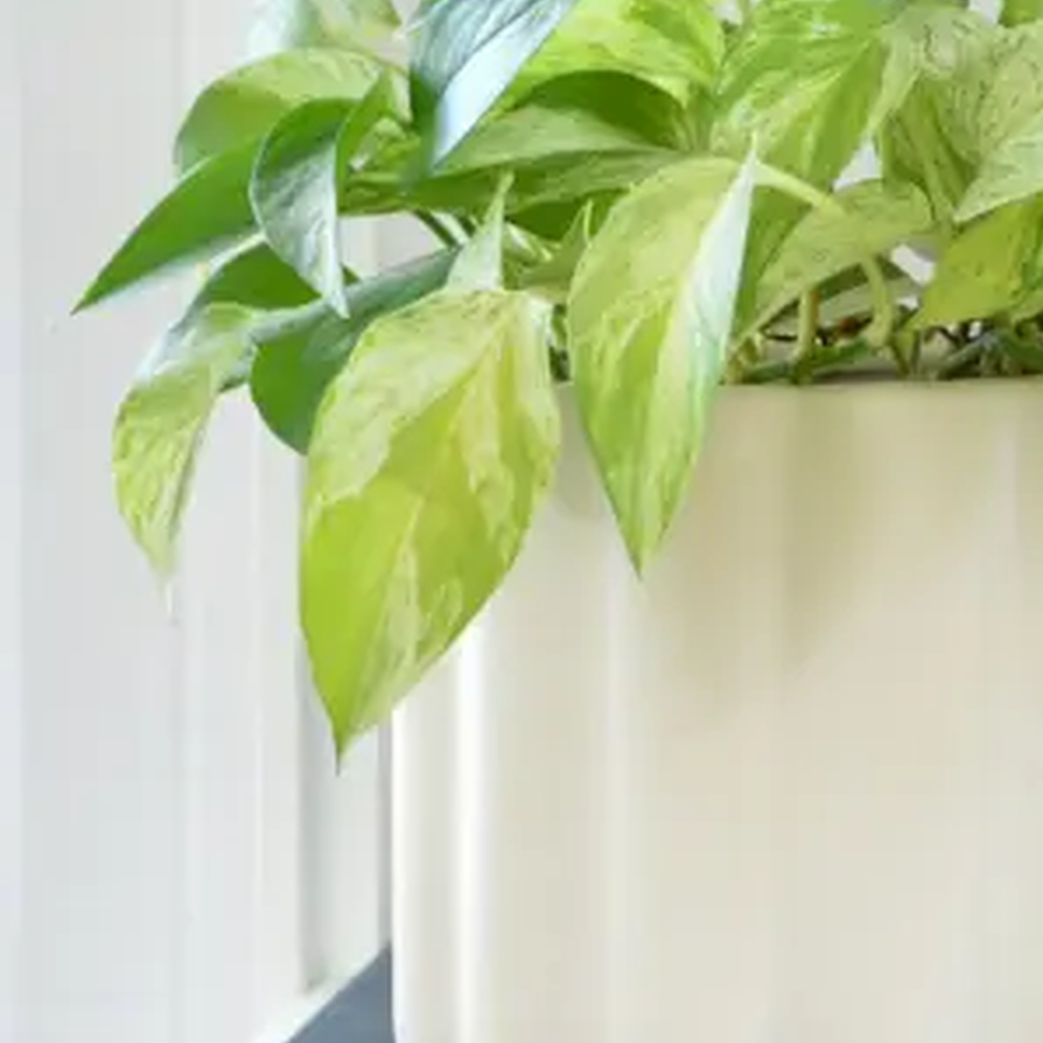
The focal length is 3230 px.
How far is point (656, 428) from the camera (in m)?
0.622
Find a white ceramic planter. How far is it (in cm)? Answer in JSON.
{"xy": [859, 796], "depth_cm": 72.4}
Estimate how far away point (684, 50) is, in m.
0.714
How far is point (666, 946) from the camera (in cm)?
72.9
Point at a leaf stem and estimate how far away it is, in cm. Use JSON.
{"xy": [866, 260], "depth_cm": 71.3}
